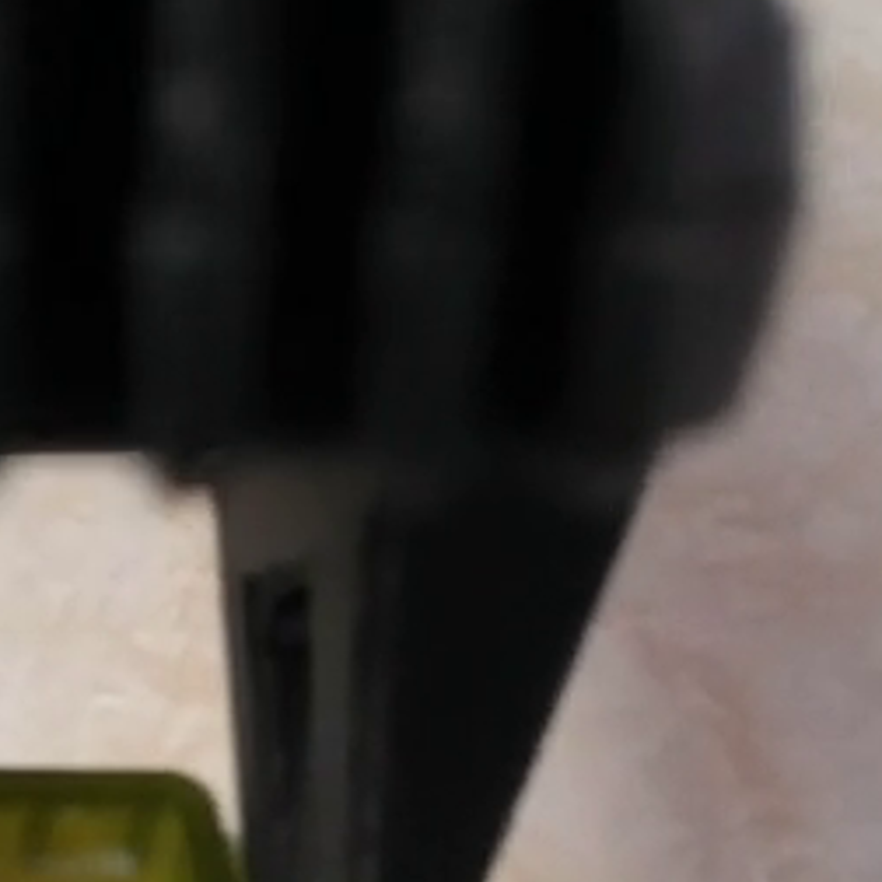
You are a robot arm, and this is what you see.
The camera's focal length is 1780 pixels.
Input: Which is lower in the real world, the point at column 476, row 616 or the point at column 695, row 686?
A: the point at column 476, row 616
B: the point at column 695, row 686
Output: B
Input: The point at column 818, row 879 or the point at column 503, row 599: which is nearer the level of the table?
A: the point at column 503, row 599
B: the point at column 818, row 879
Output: B
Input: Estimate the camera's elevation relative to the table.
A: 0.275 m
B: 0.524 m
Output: A
